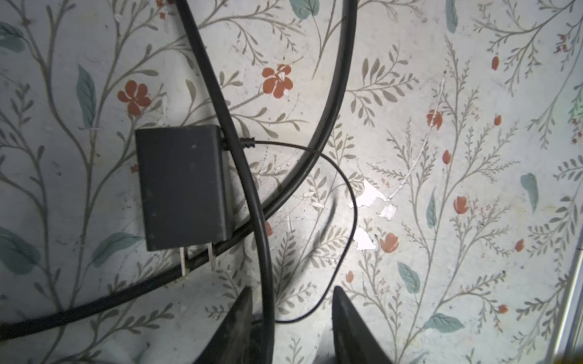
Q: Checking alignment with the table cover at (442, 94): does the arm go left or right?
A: The answer is right.
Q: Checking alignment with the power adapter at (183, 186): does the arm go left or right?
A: The answer is left.
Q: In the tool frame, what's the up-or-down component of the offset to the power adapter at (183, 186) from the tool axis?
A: Jog 47 millimeters up.
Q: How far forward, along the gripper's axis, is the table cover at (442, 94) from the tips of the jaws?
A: About 82 millimeters, forward only.
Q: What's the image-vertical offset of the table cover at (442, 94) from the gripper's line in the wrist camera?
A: Looks like 76 millimeters up.
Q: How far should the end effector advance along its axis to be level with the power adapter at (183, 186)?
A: Still 17 millimeters.
